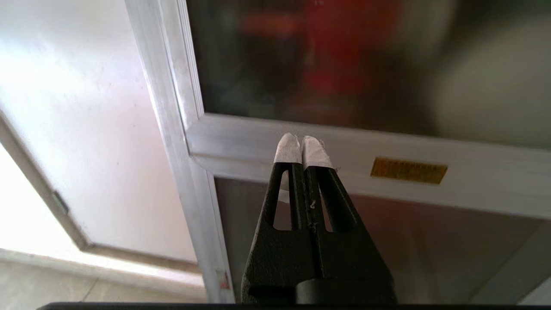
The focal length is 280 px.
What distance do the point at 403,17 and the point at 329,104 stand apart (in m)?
0.112

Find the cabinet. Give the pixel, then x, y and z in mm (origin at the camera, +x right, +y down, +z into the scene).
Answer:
(181, 128), at (-132, -38, 393)

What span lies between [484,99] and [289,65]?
0.209 meters

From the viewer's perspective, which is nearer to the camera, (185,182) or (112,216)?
(185,182)

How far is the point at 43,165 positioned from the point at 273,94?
0.912 m

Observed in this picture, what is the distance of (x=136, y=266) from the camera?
1103 mm

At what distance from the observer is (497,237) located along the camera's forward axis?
0.397 metres

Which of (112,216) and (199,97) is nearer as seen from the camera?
(199,97)

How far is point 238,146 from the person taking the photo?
389 millimetres

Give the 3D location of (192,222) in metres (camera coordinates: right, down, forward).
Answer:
(-0.155, 0.125, 0.522)

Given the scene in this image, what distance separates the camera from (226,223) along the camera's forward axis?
19.80 inches

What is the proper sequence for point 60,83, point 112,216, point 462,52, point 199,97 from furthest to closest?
point 112,216
point 60,83
point 199,97
point 462,52

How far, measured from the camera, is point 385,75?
11.66 inches

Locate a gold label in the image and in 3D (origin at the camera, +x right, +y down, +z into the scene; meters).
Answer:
(409, 170), at (0.170, 0.019, 0.356)

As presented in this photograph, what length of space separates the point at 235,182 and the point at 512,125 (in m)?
0.355

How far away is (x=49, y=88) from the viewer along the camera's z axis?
0.681 m

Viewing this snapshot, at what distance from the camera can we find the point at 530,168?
1.065 ft

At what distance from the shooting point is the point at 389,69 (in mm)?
292

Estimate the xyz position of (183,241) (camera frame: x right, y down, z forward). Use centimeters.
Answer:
(-32.5, 30.2, 98.1)
